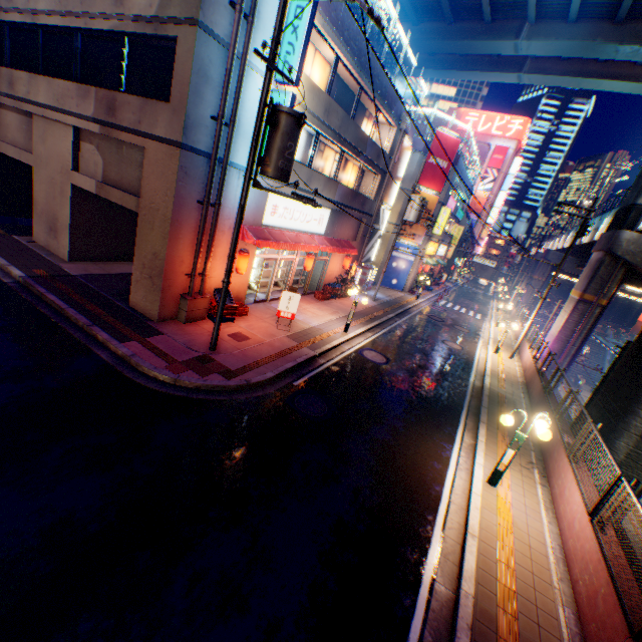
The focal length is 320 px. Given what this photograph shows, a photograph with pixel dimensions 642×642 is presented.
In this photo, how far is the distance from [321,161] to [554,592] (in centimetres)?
1828

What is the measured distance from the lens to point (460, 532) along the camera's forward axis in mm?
6941

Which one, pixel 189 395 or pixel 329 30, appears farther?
pixel 329 30

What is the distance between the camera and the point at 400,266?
30328 millimetres

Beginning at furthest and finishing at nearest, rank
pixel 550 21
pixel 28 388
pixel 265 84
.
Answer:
pixel 550 21 > pixel 265 84 > pixel 28 388

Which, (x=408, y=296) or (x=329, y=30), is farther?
(x=408, y=296)

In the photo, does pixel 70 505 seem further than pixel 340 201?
No

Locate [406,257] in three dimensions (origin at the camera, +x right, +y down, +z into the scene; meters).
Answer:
(8.05, -5.98, 30.12)

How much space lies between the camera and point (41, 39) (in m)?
13.0

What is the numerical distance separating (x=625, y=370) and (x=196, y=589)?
14.5m

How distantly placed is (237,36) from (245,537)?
1235cm

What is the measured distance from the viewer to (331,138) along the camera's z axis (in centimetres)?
1550

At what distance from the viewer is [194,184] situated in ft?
33.6

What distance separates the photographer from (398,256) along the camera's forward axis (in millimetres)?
29875

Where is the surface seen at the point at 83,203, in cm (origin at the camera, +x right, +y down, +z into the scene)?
(-998, -496, 1351)

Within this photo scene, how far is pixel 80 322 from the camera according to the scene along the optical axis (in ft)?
32.6

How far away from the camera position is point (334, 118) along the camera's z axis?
15.1 meters

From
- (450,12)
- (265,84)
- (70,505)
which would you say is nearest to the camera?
(70,505)

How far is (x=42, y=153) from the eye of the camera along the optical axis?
44.7ft

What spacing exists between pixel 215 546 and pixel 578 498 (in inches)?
311

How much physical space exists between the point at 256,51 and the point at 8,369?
929 centimetres

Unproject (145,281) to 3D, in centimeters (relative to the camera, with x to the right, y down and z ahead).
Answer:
(-610, -138, 1118)

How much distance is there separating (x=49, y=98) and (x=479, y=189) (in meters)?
74.5
